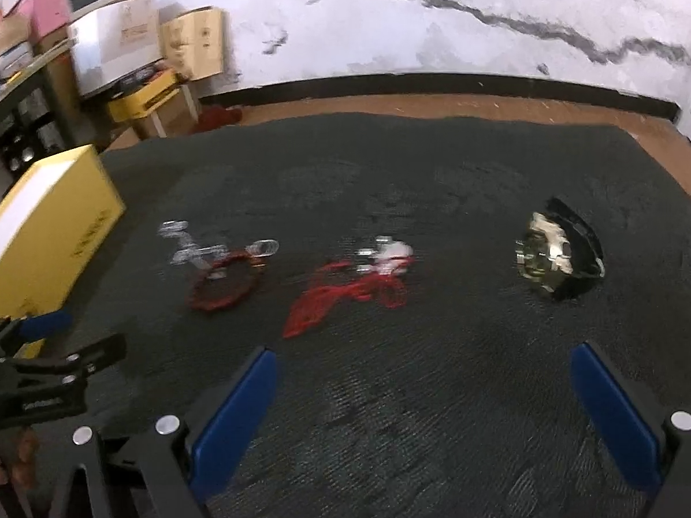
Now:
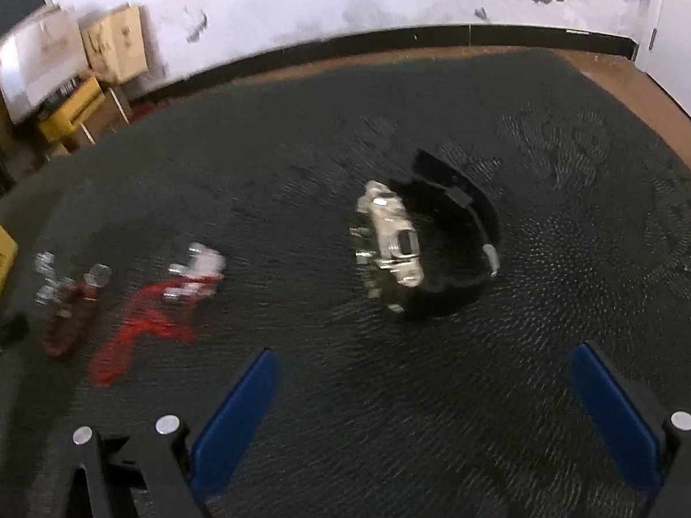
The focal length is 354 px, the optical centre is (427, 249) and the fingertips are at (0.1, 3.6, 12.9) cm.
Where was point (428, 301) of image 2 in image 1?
[567, 287]
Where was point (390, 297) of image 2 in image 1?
[550, 280]
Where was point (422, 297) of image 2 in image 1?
[567, 282]
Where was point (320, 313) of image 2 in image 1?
[493, 291]
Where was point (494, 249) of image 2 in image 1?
[601, 262]
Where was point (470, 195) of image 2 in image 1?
[585, 229]
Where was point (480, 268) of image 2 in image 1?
[594, 270]
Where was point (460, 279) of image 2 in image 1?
[587, 274]
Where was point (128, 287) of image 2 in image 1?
[303, 260]
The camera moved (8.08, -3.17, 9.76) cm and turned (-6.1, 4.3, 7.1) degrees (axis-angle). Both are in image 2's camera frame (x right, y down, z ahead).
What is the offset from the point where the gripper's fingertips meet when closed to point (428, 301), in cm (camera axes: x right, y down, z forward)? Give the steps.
Match in image 1: (567, 287)
Lens distortion: too large to triangulate
Depth ≈ 14.2 cm
Right of the camera = (x - centre x) × depth / focal length = (428 - 427) × 14.2 / 354 = 0.0 cm
Down from the camera = (y - centre y) × depth / focal length = (301 - 249) × 14.2 / 354 = 2.1 cm
Offset = (right, down, depth) - fingertips = (0.0, 2.1, 14.2) - (0.1, 3.6, 12.9) = (-0.1, -1.5, 1.3) cm
Would closing now pinch that exact spot? no
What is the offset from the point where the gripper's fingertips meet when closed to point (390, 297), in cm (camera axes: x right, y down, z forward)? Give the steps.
Match in image 1: (550, 280)
Lens distortion: small
Corrected for the turn = (550, 280) rotated by (6.1, -4.3, -7.1) degrees = (521, 229)
Parallax in x = 521 - 390 = 131 px
Pixels from centre = 521 - 427 = 94 px
Depth = (focal length × move right - pixels from centre × move ahead) / parallax = (354 × 8.08 - 94 × 9.76) / 131 = (2860.32 - 917.44) / 131 = 1942.88 / 131 = 14.8 cm
Right of the camera = (x - centre x) × depth / focal length = (390 - 427) × 14.8 / 354 = -1.5 cm
Down from the camera = (y - centre y) × depth / focal length = (297 - 249) × 14.8 / 354 = 2.0 cm
Offset = (right, down, depth) - fingertips = (-1.5, 2.0, 14.8) - (0.1, 3.6, 12.9) = (-1.6, -1.6, 1.9) cm
Would closing now pinch that exact spot? no
